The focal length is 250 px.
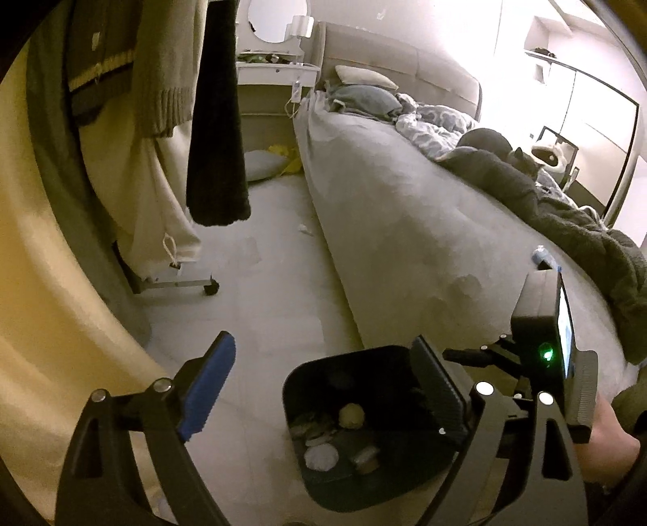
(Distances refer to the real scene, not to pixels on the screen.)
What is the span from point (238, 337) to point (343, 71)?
152.8 centimetres

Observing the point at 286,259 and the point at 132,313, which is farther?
the point at 286,259

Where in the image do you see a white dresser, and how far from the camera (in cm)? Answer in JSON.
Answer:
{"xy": [278, 72], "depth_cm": 112.6}

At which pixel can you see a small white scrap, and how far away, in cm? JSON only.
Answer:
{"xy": [303, 229], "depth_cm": 101.2}

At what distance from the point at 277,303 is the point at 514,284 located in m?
0.616

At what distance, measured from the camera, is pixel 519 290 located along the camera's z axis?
0.859 ft

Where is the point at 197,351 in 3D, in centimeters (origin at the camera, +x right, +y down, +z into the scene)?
(-32.6, 22.1, 57.3)

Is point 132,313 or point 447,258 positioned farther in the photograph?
point 132,313

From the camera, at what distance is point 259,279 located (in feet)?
2.581

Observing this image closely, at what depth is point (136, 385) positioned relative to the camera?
14.64 inches

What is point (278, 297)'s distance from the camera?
74.5cm

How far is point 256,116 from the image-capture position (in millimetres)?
1438

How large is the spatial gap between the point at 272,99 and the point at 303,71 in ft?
0.986

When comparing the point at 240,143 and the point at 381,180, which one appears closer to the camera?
the point at 240,143

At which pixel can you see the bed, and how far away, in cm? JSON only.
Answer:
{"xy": [404, 227], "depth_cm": 43.3}

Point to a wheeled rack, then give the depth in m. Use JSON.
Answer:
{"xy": [210, 287], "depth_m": 0.695}

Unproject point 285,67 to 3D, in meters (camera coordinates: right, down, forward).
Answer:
(-0.214, -1.189, 1.111)

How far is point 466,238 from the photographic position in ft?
1.128

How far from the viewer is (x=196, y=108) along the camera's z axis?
0.325 meters

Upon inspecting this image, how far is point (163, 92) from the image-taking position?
159mm

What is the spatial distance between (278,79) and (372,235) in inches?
50.17
